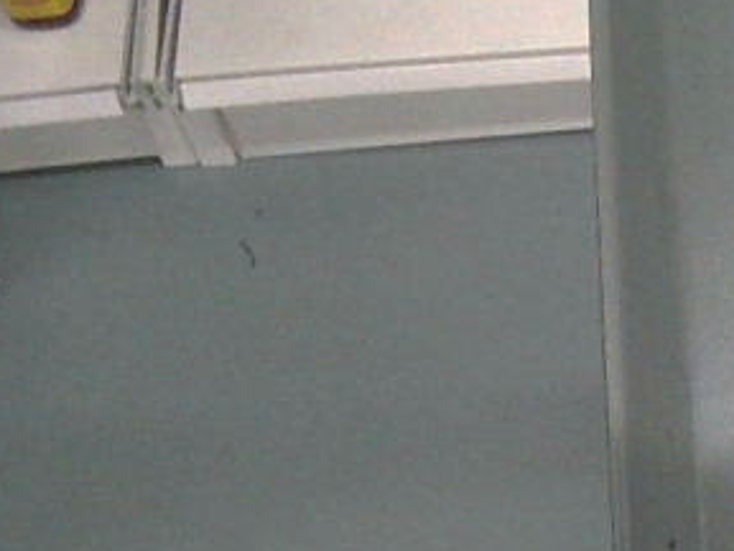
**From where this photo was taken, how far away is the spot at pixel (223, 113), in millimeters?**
approximately 1129 mm

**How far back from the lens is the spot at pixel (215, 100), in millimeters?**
approximately 1079 mm

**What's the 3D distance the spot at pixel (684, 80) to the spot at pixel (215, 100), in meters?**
approximately 0.978 m

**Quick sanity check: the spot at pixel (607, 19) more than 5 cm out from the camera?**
yes

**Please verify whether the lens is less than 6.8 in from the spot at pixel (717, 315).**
yes

